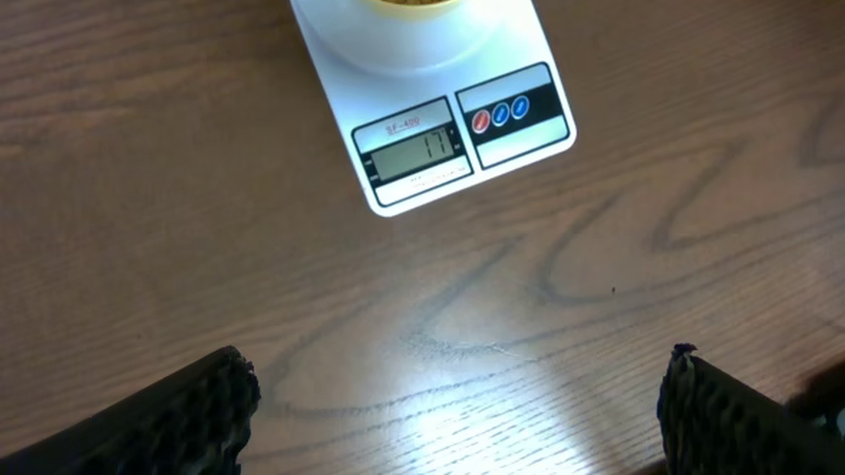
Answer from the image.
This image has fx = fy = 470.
Operator: How far across, left or right, is the scale at 441,81 from the jaws? Answer in a sentence.
Robot: Seen from the wrist camera, the scale at 441,81 is offset from the fingertips by 0.5 in left.
Operator: How much reach is still needed along the approach axis to get level with the scale at 441,81? Answer in a sentence.
Robot: The forward offset of the scale at 441,81 from the gripper's fingertips along the approach axis is 9.6 in.
